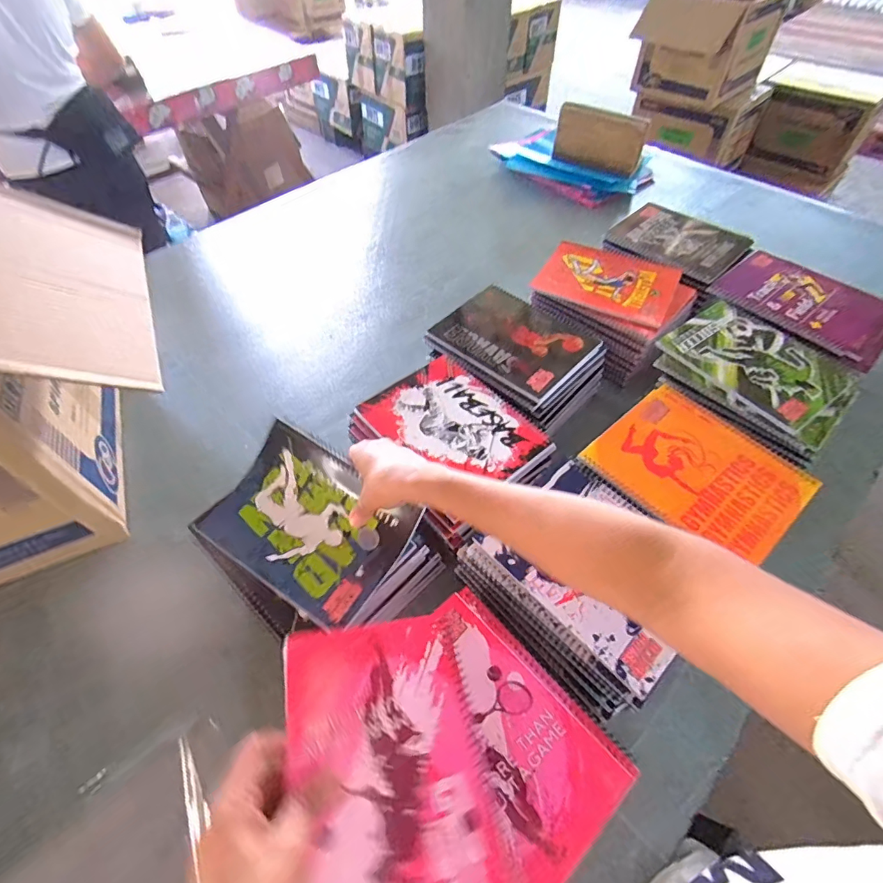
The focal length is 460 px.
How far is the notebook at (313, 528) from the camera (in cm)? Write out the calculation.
Edge pixels: (233, 488), (379, 583)
True span ≈ 17.9 cm
Span in the image = √((379 - 233)² + (583 - 488)²) = 174 px
Distance = focal length · true span / span in the image = 460 · 17.9 / 174 = 47.3 cm
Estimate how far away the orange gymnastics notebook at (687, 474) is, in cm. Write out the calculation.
Edge pixels: (615, 421), (787, 532)
True span ≈ 21.9 cm
Span in the image = √((787 - 615)² + (532 - 421)²) = 205 px
Distance = focal length · true span / span in the image = 460 · 21.9 / 205 = 49.1 cm
